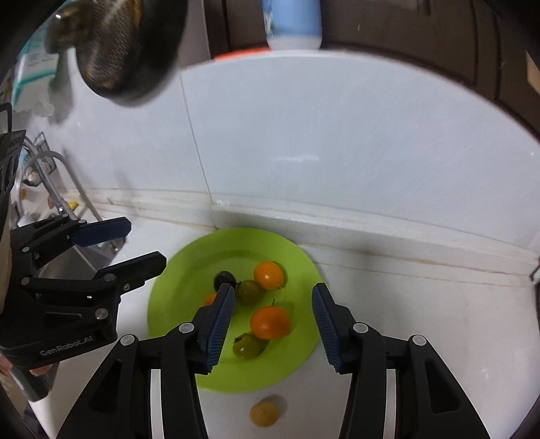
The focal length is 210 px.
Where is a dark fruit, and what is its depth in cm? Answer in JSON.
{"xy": [223, 276], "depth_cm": 23.1}
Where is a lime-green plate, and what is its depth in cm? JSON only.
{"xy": [181, 290], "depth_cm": 24.7}
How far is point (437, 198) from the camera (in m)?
0.196
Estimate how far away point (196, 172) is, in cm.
27.7
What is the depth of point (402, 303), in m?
0.219
